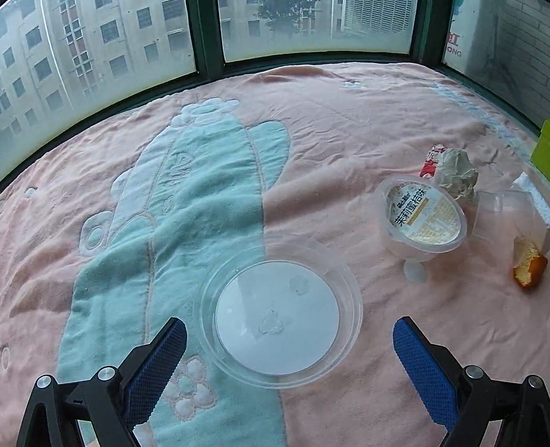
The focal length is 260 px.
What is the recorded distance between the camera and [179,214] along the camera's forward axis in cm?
19.7

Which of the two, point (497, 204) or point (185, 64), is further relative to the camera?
point (185, 64)

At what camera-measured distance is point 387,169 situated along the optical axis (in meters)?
0.226

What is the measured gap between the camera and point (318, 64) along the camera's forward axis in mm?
482

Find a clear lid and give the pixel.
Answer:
[280,319]

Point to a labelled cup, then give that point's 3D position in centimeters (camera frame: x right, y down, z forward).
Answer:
(423, 221), at (10.0, -0.3, 15.3)

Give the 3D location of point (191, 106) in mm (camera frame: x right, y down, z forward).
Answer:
(-130, -184, 356)

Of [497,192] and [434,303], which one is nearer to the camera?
[434,303]

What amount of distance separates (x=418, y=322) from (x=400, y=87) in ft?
1.433

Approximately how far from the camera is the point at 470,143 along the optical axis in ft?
0.885

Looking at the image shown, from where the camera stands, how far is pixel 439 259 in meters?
0.162

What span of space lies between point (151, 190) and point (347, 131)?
8.75 inches

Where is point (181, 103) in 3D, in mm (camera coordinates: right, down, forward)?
(-153, -198, 367)

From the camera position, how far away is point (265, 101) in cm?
34.3

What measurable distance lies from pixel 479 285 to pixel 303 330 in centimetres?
13.9

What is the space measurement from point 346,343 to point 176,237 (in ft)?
0.461

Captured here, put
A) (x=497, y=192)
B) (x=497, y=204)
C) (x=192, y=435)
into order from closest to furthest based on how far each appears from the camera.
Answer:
(x=192, y=435) → (x=497, y=204) → (x=497, y=192)

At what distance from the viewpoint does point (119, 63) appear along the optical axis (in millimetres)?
352

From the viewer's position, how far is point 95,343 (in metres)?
0.136
